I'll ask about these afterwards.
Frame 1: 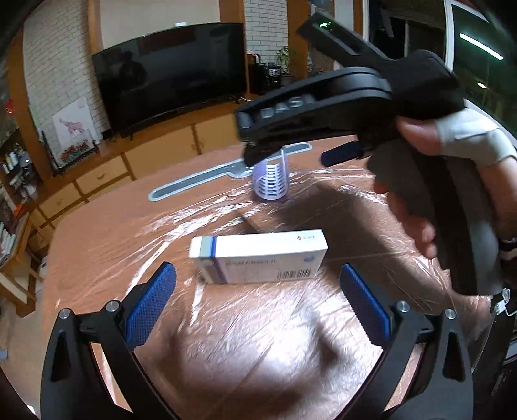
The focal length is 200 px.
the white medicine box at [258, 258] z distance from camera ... 129 millimeters
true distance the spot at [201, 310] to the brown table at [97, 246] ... 161 millimeters
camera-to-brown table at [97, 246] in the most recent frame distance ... 183 millimeters
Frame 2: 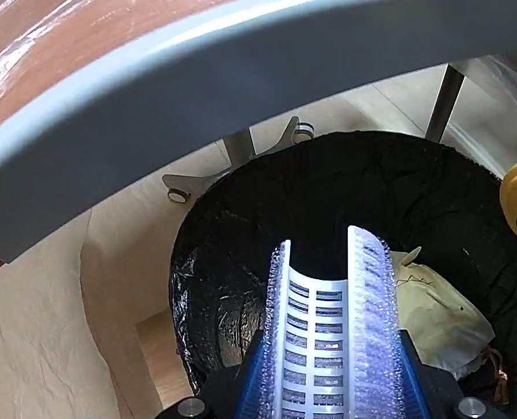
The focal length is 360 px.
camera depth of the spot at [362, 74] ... 104 millimeters
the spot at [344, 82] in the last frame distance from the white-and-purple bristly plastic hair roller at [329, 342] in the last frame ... 79 millimeters
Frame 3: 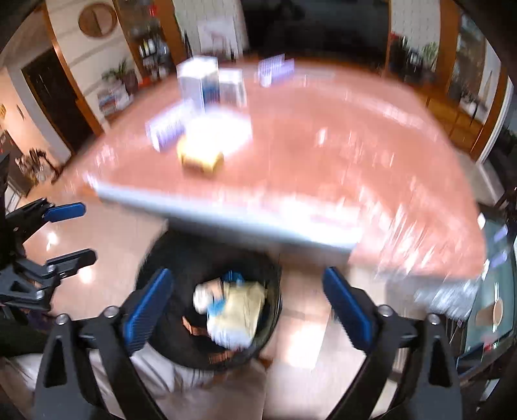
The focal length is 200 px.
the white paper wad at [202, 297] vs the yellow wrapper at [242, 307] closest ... the yellow wrapper
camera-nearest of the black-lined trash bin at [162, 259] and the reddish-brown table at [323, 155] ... the reddish-brown table
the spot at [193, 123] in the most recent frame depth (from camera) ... 246 millimeters
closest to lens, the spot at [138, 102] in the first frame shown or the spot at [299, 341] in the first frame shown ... the spot at [299, 341] in the first frame shown
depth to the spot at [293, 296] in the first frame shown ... 146 millimeters
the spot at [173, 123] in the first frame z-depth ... 1298 millimeters
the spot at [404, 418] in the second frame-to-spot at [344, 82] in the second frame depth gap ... 32 millimeters
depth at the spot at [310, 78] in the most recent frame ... 325 millimeters
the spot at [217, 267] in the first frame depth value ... 134 millimeters
